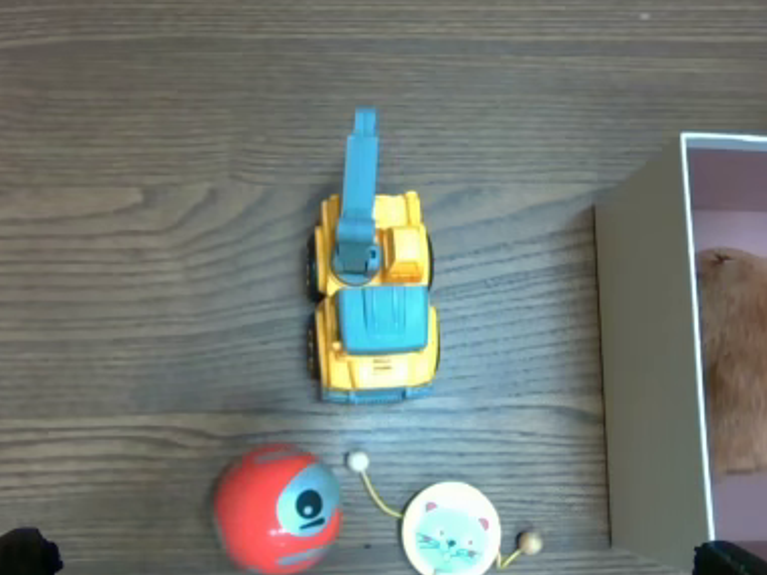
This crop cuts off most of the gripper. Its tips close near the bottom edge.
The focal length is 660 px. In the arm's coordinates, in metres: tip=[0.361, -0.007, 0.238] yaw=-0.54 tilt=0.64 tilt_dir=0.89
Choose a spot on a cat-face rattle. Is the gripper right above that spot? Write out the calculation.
Cat-face rattle: pixel (449, 519)
Going straight down, the gripper lands at: (326, 487)
Error right in the picture: about 0.063 m
Error up in the picture: about -0.018 m
Picture right, in the arm's axes = (cos(yaw), sin(yaw)) = (cos(-0.54), sin(-0.54)) = (0.858, -0.514)
Picture up, in the arm's axes = (-sin(yaw), cos(yaw)) = (0.514, 0.858)
Move = error right * picture right + error up * picture up = 0.063 * (0.858, -0.514) + (-0.018) * (0.514, 0.858) = (0.045, -0.048) m
New position = tip + move = (0.361, -0.007) + (0.045, -0.048) = (0.406, -0.055) m
Distance to move = sqrt(0.045^2 + (-0.048)^2) = 0.066 m
Lined up (within 0.02 m)? 0.066 >= 0.02, so no
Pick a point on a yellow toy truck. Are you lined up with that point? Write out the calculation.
Yellow toy truck: pixel (368, 269)
Going straight down, the gripper lands at: (326, 487)
Error right in the picture: about 0.016 m
Error up in the picture: about 0.094 m
Picture right, in the arm's axes = (cos(yaw), sin(yaw)) = (cos(-0.54), sin(-0.54)) = (0.858, -0.514)
Picture up, in the arm's axes = (-sin(yaw), cos(yaw)) = (0.514, 0.858)
Move = error right * picture right + error up * picture up = 0.016 * (0.858, -0.514) + 0.094 * (0.514, 0.858) = (0.062, 0.072) m
New position = tip + move = (0.361, -0.007) + (0.062, 0.072) = (0.423, 0.065) m
Distance to move = sqrt(0.062^2 + 0.072^2) = 0.095 m
Lined up (within 0.02 m)? 0.095 >= 0.02, so no
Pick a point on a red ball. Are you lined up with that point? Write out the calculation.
Red ball: pixel (279, 489)
Going straight down, the gripper lands at: (326, 487)
Error right in the picture: about -0.021 m
Error up in the picture: about -0.001 m
Picture right, in the arm's axes = (cos(yaw), sin(yaw)) = (cos(-0.54), sin(-0.54)) = (0.858, -0.514)
Picture up, in the arm's axes = (-sin(yaw), cos(yaw)) = (0.514, 0.858)
Move = error right * picture right + error up * picture up = -0.021 * (0.858, -0.514) + (-0.001) * (0.514, 0.858) = (-0.019, 0.010) m
New position = tip + move = (0.361, -0.007) + (-0.019, 0.010) = (0.342, 0.003) m
Distance to move = sqrt((-0.019)^2 + 0.010^2) = 0.021 m
Lined up (within 0.02 m)? 0.021 >= 0.02, so no
